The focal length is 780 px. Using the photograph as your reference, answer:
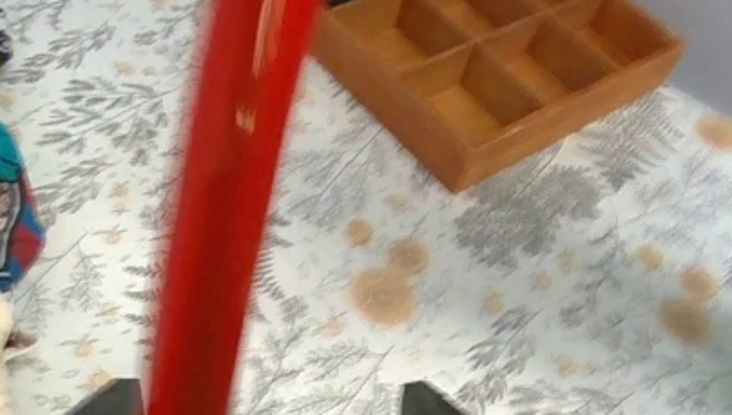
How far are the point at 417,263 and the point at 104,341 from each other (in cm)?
22.3

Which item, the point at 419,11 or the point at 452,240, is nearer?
the point at 452,240

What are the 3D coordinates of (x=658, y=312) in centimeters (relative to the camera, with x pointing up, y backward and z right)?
(-7.7, -57.4, 20.7)

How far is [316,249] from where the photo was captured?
54.8 cm

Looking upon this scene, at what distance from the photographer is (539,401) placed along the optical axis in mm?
506

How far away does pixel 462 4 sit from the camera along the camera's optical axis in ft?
2.45

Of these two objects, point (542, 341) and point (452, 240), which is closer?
point (542, 341)

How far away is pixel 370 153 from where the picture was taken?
0.62 meters

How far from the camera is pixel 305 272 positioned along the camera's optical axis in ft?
1.75

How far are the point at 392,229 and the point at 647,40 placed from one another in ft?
1.01

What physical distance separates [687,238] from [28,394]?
493mm

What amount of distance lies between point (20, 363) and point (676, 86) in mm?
624

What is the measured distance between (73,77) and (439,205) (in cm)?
30.4

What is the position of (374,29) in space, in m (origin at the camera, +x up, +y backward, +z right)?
(0.150, -0.693, 0.005)

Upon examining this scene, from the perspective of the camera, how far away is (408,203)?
0.59m

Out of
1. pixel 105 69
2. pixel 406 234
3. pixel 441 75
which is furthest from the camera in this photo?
pixel 441 75

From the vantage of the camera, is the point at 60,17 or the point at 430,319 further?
the point at 60,17

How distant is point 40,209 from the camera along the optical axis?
0.52 metres

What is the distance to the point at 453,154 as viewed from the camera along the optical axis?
1.945 ft

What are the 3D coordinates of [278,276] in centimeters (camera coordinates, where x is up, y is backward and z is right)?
(-4.7, -52.7, -6.1)

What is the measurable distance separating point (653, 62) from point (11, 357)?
0.55 m

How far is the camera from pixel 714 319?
580mm

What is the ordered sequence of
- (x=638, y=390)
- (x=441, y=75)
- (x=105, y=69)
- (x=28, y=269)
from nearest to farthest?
(x=28, y=269), (x=638, y=390), (x=105, y=69), (x=441, y=75)
